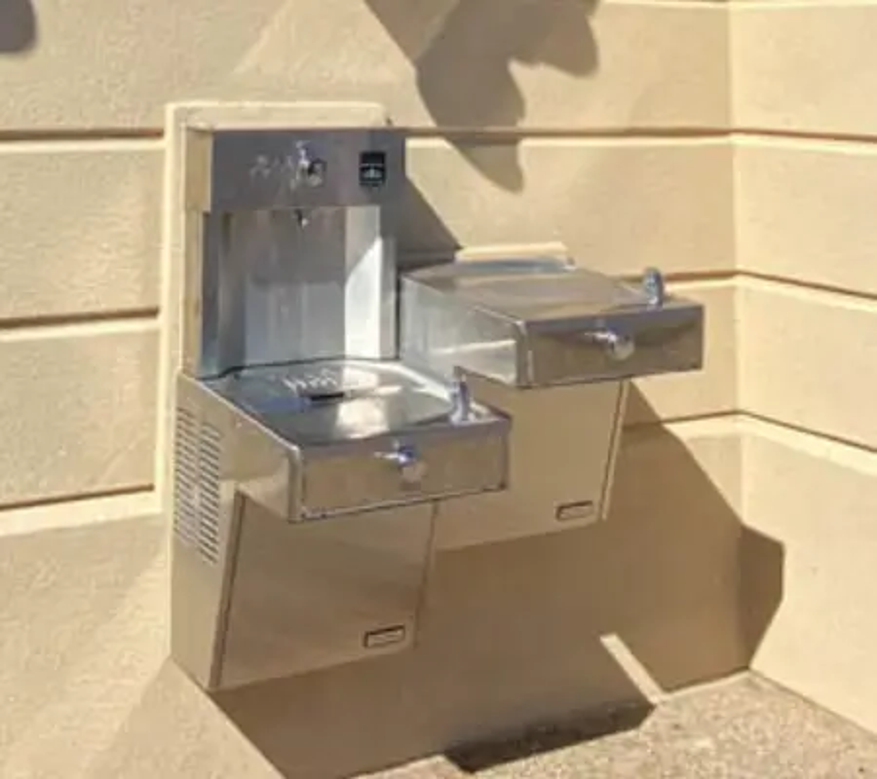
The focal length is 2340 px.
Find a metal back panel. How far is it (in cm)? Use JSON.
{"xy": [297, 248], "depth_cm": 443.5}
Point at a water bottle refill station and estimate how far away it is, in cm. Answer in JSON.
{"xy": [359, 400], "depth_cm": 422.2}
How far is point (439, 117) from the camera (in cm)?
463.3
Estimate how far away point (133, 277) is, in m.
4.337
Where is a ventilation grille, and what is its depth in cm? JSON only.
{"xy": [197, 485], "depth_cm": 427.2}
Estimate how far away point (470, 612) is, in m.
4.742
